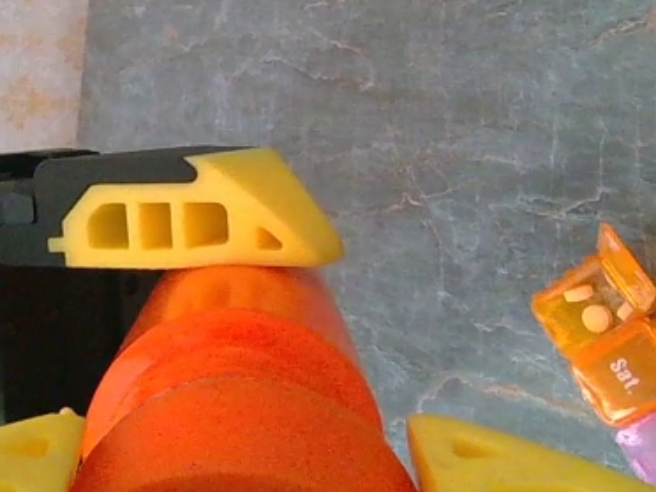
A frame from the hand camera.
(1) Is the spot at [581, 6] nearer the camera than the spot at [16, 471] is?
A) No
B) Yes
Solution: A
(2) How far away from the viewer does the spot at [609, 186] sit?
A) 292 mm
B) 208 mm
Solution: A
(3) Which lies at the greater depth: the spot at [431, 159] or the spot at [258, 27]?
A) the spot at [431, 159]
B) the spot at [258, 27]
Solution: B
